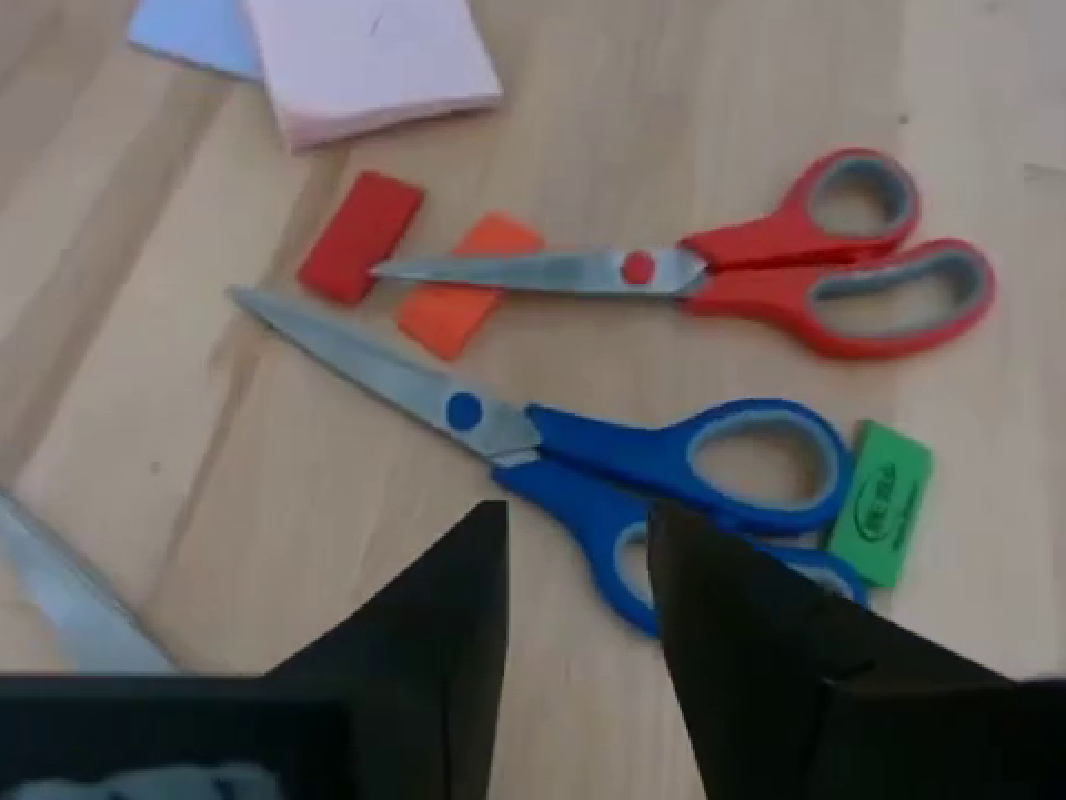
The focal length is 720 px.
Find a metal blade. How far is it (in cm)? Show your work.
Pixel: (571, 274)
Edge pixels: (374, 271), (705, 271)
Size in the image = 705 - 374 = 331 px
True size ≈ 10.1 cm
Distance from the camera = focal length × true size / size in the image = 720 × 10.1 / 331 = 22.0 cm
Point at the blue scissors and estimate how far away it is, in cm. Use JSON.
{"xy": [560, 454], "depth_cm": 19.5}
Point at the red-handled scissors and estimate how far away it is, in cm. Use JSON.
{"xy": [762, 267], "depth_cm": 22.6}
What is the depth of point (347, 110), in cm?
23.2
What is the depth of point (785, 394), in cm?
21.6
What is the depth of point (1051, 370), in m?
0.227
